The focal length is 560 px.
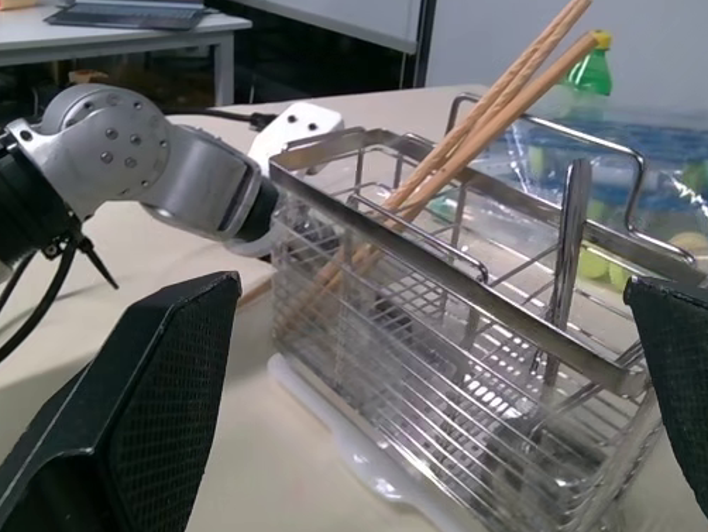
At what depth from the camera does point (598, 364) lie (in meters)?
0.174

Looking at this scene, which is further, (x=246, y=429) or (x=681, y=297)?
(x=246, y=429)

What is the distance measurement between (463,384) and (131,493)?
0.631 ft

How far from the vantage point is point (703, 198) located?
468 millimetres

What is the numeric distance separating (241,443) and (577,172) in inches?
8.75

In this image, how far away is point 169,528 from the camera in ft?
0.231

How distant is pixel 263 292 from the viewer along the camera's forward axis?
1.371 feet

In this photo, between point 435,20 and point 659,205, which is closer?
point 659,205

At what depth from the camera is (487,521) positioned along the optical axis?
0.836ft

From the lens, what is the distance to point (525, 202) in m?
0.266

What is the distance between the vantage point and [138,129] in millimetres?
274

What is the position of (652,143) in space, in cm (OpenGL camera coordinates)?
(25.6, 10.5, -47.4)

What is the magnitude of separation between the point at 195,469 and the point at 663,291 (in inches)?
3.08

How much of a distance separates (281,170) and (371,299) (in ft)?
0.248

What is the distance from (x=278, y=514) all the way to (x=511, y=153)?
1.238 feet

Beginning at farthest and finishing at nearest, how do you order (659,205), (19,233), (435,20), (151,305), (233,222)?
1. (435,20)
2. (659,205)
3. (233,222)
4. (19,233)
5. (151,305)

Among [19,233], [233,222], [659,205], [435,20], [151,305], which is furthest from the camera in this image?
[435,20]

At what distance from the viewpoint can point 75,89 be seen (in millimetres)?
265

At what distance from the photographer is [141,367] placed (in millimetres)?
65

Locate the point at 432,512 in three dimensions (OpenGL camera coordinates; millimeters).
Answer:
(39, -122, -275)

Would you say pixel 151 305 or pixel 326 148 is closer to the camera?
pixel 151 305

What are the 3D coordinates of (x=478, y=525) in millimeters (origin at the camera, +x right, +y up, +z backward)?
(58, -121, -260)

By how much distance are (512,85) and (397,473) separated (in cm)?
20.0
